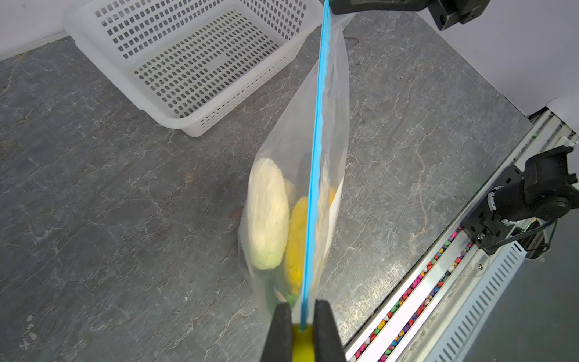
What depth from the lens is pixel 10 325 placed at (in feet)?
1.085

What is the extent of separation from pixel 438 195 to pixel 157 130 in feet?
1.734

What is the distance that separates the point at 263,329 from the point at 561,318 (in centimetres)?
51.3

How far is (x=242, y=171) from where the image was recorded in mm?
435

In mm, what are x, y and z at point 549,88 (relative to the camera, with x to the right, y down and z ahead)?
(608, -202, 555)

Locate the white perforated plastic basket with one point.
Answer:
(188,128)

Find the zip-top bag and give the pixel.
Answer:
[335, 86]

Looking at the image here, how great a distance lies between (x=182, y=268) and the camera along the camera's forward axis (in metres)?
0.375

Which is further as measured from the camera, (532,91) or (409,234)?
(532,91)

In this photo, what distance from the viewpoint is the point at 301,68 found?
526mm

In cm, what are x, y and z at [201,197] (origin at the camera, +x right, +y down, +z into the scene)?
(-14.3, 2.4, 41.2)

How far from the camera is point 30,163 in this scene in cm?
39.9

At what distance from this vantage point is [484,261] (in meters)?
0.436

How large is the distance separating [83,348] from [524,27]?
96.4cm

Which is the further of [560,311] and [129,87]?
[560,311]

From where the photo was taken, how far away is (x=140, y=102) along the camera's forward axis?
33.8cm

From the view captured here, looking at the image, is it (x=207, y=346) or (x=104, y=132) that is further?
(x=104, y=132)

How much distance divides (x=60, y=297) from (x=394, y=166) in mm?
557

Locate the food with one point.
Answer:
[270,212]

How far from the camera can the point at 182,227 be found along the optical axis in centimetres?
39.3
